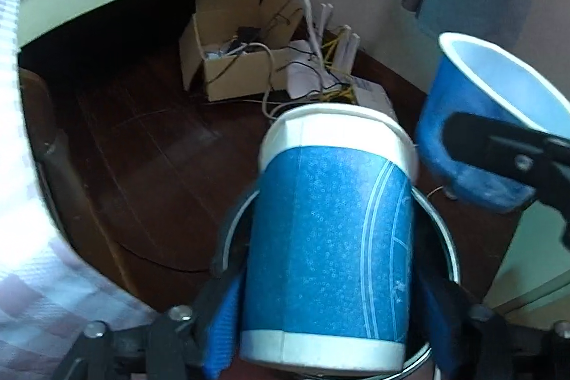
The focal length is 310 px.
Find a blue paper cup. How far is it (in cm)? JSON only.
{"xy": [328, 280], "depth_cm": 7.7}
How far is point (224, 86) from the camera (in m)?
0.646
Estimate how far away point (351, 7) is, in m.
0.749
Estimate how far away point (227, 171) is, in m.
0.588
